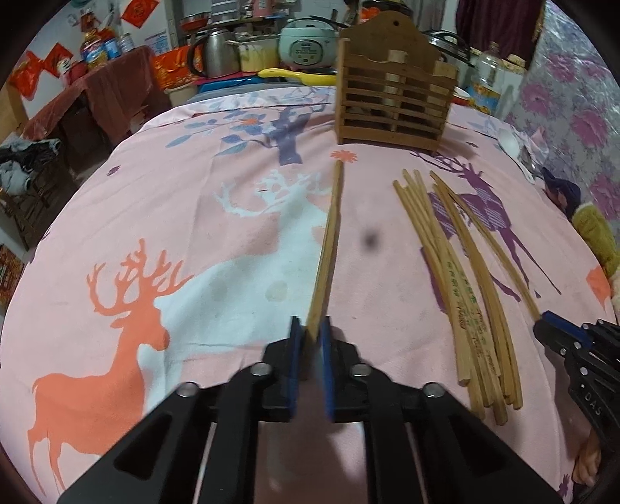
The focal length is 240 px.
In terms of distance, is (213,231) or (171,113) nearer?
(213,231)

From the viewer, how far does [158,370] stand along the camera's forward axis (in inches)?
4.12

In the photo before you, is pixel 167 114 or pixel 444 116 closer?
pixel 444 116

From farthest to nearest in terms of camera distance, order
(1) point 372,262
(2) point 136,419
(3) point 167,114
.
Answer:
(3) point 167,114
(1) point 372,262
(2) point 136,419

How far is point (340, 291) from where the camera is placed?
0.472 ft

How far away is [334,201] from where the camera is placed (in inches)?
7.60

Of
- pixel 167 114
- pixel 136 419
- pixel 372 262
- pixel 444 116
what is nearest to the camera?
pixel 136 419

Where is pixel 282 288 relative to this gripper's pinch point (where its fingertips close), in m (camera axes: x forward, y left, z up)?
(0.013, 0.017, 0.020)

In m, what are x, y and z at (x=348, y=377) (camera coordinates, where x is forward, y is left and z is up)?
(0.081, -0.014, -0.042)

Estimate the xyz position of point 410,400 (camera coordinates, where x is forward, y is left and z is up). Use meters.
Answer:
(0.070, -0.035, -0.049)

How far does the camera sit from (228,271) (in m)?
0.147

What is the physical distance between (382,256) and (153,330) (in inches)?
6.26

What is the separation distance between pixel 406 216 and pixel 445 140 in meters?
0.238

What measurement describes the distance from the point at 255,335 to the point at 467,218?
21.4 centimetres

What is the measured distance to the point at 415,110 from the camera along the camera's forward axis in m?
0.231

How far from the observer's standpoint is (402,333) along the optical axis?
0.128 m

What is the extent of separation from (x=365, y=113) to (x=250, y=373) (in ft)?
0.950

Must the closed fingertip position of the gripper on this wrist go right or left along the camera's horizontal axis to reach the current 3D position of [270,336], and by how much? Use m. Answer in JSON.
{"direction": "left", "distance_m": 0.022}

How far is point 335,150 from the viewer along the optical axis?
0.251 meters

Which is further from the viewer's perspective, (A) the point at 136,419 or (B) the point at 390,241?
(B) the point at 390,241

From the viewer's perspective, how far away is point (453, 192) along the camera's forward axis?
22.0cm

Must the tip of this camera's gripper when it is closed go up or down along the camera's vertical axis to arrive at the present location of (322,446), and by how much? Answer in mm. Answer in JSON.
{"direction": "down", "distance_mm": 53}

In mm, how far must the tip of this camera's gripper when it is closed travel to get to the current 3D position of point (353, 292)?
34

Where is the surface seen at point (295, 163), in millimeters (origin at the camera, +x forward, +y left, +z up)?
(228, 16, 102)

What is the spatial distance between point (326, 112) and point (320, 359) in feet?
1.166

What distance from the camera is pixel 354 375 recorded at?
0.260 feet

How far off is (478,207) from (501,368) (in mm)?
173
